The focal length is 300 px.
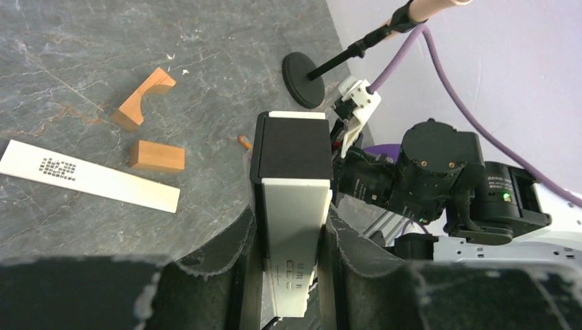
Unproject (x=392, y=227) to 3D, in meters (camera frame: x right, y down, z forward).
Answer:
(0.242, 0.156, 0.734)

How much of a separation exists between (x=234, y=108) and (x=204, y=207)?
6.20 inches

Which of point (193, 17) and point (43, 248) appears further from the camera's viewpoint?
point (193, 17)

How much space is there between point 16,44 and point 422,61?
0.75m

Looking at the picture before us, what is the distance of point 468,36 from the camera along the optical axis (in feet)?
2.18

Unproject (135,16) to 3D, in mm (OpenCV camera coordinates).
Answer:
(-194, -179, 354)

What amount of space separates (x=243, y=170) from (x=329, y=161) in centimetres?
34.9

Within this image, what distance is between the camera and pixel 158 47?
36.8 cm

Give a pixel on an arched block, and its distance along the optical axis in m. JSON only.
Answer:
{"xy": [135, 100], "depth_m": 0.304}

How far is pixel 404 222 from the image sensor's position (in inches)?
31.03

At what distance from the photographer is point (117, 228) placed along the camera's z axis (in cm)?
28.6

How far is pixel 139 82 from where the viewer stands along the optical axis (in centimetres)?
33.8

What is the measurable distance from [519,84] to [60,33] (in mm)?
794

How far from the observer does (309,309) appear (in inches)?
17.75

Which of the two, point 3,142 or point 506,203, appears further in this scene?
point 506,203

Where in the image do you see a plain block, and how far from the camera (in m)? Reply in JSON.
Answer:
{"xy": [157, 156], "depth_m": 0.309}

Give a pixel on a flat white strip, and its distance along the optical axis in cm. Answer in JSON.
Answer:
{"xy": [89, 177], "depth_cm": 27.7}

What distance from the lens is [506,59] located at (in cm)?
63.4

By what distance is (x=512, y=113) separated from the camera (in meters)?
0.65

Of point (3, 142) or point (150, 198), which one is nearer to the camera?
point (3, 142)

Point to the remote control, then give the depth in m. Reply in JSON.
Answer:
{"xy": [293, 172], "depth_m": 0.084}
